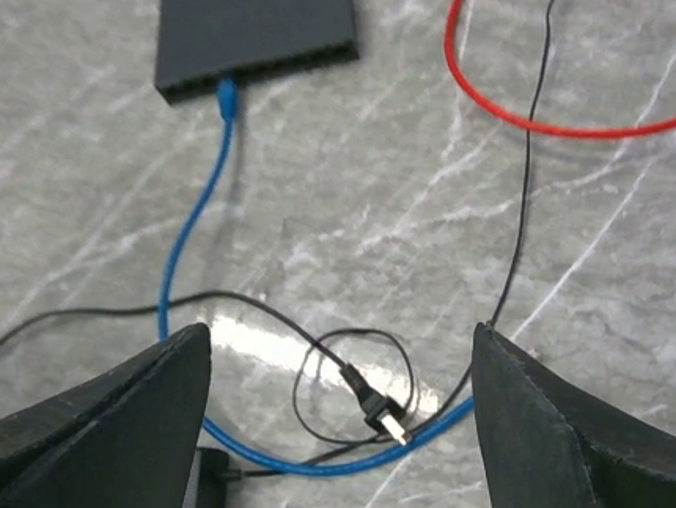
Prompt: i need the depth for the spot at (x=164, y=400)
Response: 117 mm

Prompt: Tell me the distance from the camera to the spot at (x=341, y=114).
Response: 455 mm

Prompt: Estimate, in the real 3D scene, the distance from the spot at (x=57, y=332) to the spot at (x=288, y=434).
Response: 192 mm

Prompt: Which is further off, the spot at (x=57, y=332) or the spot at (x=288, y=434)?
Response: the spot at (x=57, y=332)

Prompt: Find the real distance, not the image one, between the spot at (x=613, y=294) and the spot at (x=341, y=114).
Response: 226 mm

Prompt: Need depth of the spot at (x=563, y=186) from the camera.
Response: 386 mm

Prompt: How far does the camera sit from the spot at (x=522, y=255)?
Response: 375 mm

Prompt: Distance of the spot at (x=522, y=255) relative to the spot at (x=563, y=186)?
Response: 54 mm

